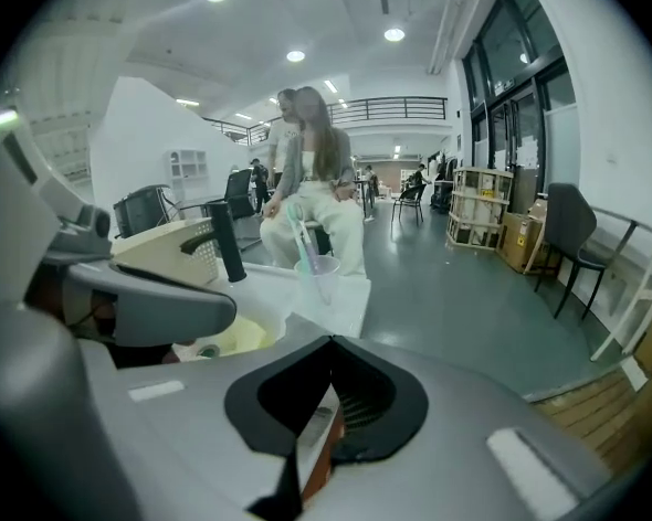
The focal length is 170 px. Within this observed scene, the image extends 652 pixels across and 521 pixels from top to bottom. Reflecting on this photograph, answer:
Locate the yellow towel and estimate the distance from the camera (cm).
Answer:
(237, 333), 27.2 cm

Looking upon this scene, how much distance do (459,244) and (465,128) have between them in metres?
3.574

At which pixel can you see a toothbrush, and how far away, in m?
(312, 267), 0.259 m

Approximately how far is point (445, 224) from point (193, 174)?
16.902 feet

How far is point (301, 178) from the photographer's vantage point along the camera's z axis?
954 mm

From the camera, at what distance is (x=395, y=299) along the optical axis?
1051 mm

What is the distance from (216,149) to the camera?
10.932 feet

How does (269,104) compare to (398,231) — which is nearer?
(398,231)

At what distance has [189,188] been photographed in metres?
2.877

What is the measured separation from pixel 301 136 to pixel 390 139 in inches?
193.86

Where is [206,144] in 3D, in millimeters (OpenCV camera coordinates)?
(-2937, -2777, 3031)

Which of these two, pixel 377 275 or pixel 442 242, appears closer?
pixel 377 275

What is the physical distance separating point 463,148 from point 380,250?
382.2 cm

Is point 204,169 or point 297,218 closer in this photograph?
point 297,218

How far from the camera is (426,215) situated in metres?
2.972

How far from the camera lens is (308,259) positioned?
259mm

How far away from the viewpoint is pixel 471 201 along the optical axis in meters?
1.347

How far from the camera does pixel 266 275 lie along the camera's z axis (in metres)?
0.371

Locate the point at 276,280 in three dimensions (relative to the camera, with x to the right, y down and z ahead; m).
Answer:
(-0.105, 0.044, 0.348)
